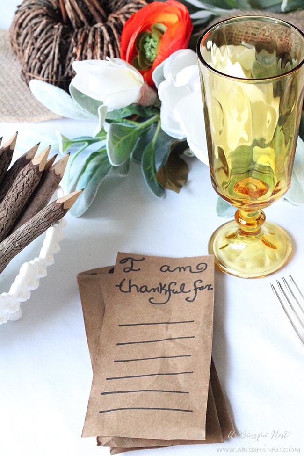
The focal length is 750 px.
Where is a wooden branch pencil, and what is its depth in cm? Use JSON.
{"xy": [43, 191], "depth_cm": 64.3}
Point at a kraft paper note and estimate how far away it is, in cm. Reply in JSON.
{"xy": [152, 353], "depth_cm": 58.9}
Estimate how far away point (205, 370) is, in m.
0.573
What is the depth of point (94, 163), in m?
0.723
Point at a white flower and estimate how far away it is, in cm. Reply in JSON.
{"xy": [183, 101], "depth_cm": 66.3}
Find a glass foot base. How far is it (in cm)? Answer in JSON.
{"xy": [250, 249], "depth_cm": 67.1}
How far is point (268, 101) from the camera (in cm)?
55.8
